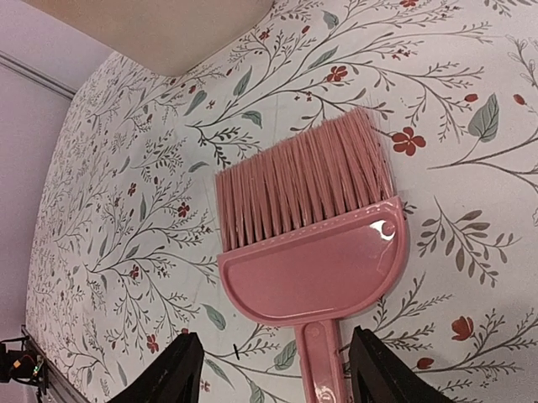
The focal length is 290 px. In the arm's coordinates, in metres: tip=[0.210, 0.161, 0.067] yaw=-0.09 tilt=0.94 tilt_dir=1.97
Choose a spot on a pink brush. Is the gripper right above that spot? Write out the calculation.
Pink brush: at (314, 230)
Going straight down, the gripper lands at: (330, 329)
Error right in the image: about -0.005 m
Error up in the image: about 0.054 m
Image right, in the arm's axes = (cos(yaw), sin(yaw)) = (cos(-0.09), sin(-0.09)) = (0.996, -0.090)
Image up, in the arm's axes = (-sin(yaw), cos(yaw)) = (0.090, 0.996)
Move = error right * image right + error up * image up = -0.005 * (0.996, -0.090) + 0.054 * (0.090, 0.996) = (0.000, 0.054) m
New position = tip + move = (0.210, 0.161) + (0.000, 0.054) = (0.210, 0.215) m
Length of the move = sqrt(0.000^2 + 0.054^2) = 0.054 m
Lined up (within 0.02 m)? 0.054 >= 0.02, so no
